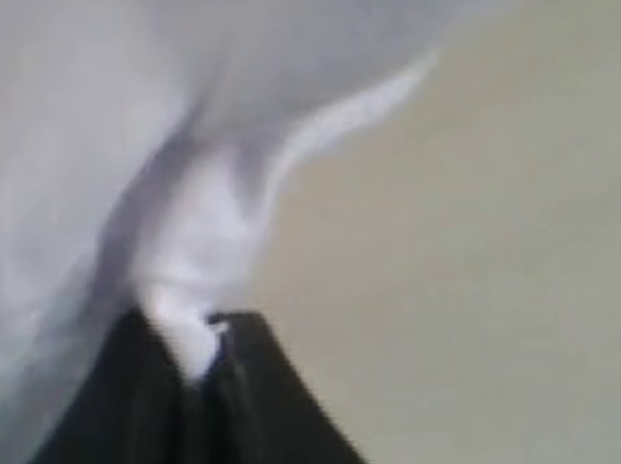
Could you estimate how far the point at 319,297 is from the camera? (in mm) 128 mm
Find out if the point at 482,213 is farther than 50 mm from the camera yes
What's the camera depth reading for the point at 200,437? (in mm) 110 mm
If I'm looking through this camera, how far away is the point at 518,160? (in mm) 117 mm
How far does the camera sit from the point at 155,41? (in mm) 111 mm
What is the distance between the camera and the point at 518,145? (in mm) 116 mm
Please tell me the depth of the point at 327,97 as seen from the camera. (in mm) 114 mm
